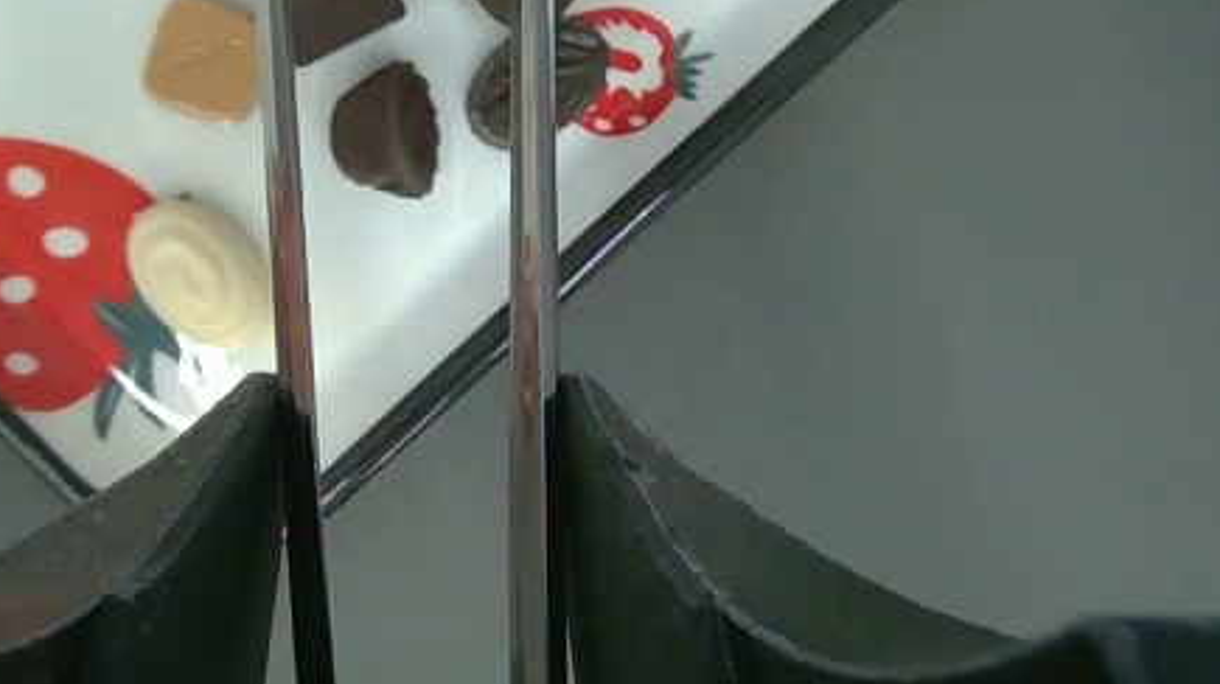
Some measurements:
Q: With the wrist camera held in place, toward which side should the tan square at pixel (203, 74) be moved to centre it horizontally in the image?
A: right
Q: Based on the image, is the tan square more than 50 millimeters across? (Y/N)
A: N
